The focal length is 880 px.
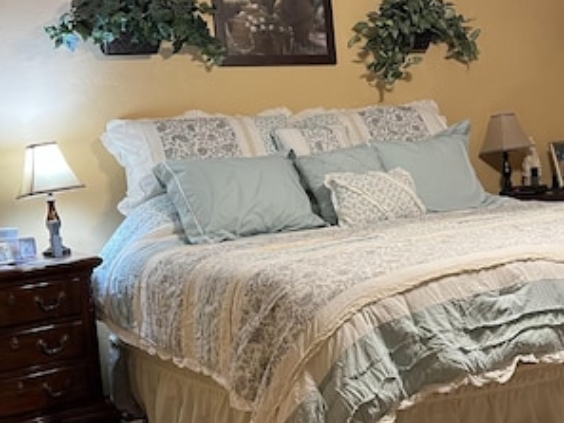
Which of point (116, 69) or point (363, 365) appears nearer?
point (363, 365)

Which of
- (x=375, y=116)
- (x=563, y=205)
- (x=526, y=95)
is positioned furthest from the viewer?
(x=526, y=95)

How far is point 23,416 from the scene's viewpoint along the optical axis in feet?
11.2

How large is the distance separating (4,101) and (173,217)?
925mm

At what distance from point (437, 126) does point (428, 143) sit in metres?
0.42

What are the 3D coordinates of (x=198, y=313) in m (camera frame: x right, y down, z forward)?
(-0.26, 0.32, 2.78)

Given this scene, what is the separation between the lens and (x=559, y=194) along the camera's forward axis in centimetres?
458

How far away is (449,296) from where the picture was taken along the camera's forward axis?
2.30m

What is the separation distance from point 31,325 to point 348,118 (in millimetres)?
1657

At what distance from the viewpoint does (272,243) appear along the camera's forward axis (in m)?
3.05

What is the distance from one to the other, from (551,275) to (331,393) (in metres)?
0.79

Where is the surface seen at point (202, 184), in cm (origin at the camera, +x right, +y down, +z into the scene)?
(-30, -10, 341)

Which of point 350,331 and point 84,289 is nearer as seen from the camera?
point 350,331

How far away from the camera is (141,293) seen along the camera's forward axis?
324 centimetres

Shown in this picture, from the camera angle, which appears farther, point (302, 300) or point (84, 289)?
point (84, 289)

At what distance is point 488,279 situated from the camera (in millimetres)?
2376

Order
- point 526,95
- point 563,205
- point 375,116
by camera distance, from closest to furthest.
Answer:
point 563,205 < point 375,116 < point 526,95

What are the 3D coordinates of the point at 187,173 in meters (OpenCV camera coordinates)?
(-0.36, -0.15, 3.45)

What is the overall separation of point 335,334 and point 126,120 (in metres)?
2.10

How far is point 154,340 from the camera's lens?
10.2 feet

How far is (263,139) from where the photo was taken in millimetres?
3900

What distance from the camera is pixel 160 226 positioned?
11.6 ft

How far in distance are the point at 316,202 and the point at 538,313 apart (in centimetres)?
138
